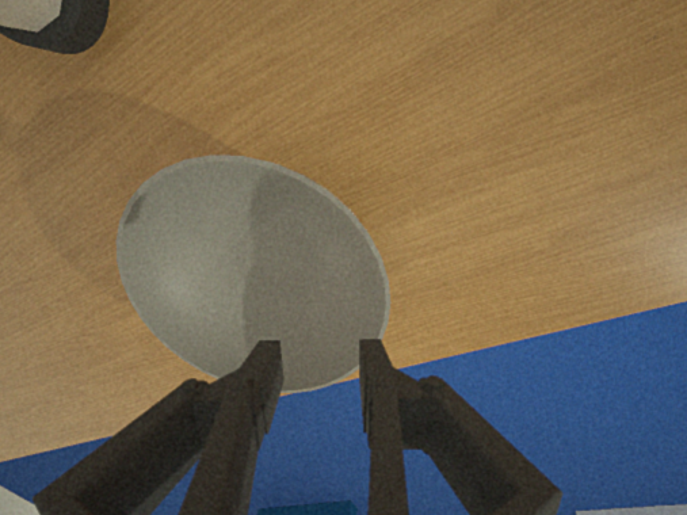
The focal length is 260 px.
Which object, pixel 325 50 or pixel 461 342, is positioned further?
pixel 461 342

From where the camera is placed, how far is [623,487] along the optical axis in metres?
1.557

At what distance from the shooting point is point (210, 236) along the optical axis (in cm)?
21.9

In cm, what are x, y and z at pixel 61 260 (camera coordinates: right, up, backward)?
(-28.0, -0.4, -26.0)

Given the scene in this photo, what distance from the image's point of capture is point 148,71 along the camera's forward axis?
0.179 meters

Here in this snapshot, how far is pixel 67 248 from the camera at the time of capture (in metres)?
0.253

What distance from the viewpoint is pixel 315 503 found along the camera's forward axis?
81.54 inches

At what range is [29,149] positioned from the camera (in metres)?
0.213

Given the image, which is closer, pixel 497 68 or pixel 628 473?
pixel 497 68

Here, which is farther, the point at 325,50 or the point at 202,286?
the point at 202,286

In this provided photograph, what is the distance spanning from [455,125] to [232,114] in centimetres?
15.3

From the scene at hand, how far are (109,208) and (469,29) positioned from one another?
30.0 centimetres

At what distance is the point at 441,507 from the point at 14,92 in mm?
2749

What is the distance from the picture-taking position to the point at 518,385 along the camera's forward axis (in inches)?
50.70

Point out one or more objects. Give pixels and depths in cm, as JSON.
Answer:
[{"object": "bowl", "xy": [252, 269], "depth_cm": 23.6}]

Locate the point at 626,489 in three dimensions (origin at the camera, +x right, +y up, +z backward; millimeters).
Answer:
(1707, -1400, -1566)

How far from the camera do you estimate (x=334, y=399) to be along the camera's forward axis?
1.481m

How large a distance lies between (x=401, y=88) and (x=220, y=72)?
120mm
